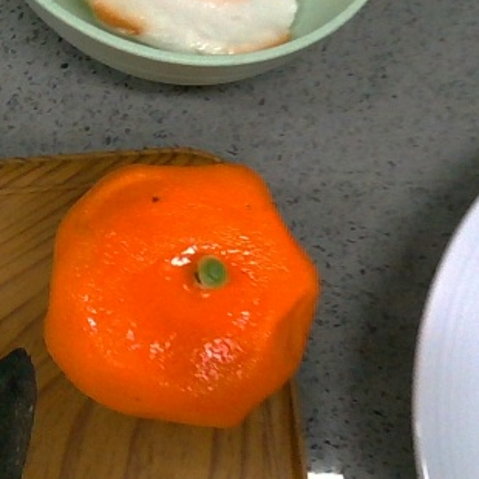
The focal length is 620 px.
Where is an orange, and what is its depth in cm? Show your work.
Position in the image: (184, 291)
Edge pixels: (51, 273), (315, 307)
Apparent size = sqrt((315 - 51)^2 + (307 - 273)^2) = 266 px
Physical size: about 6.6 cm
Depth = focal length * physical size / apparent size = 620 * 6.6 / 266 = 15.4 cm
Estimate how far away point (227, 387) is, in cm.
14.5
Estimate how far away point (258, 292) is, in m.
0.147
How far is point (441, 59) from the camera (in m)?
0.251
